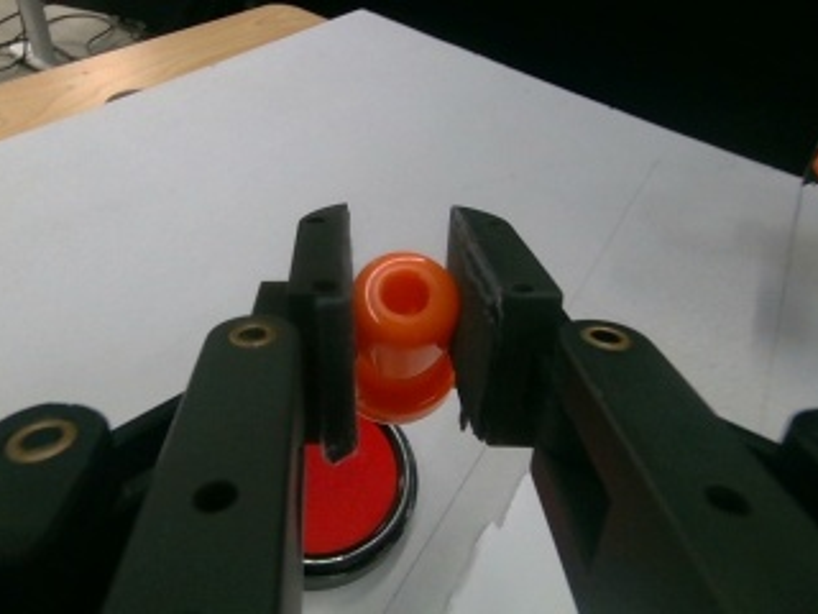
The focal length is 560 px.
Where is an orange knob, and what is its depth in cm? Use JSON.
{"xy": [402, 287], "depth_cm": 10.0}
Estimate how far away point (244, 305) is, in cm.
24.1
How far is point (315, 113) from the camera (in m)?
0.37
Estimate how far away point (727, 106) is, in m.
0.48
